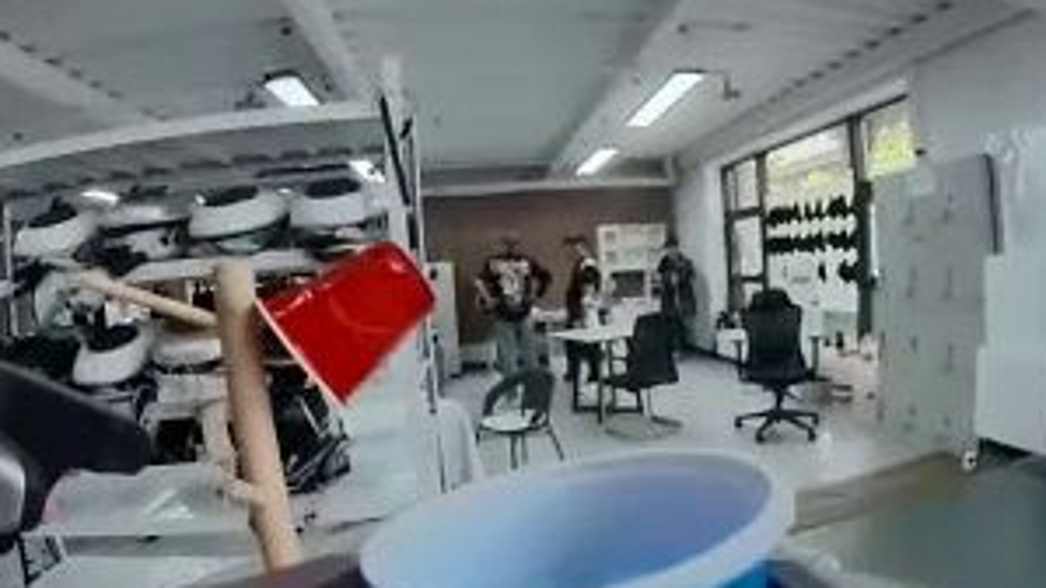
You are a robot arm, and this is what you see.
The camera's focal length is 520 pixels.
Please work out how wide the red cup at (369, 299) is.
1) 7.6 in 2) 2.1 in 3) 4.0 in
2
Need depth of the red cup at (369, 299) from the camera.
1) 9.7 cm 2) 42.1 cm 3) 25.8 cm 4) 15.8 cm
3
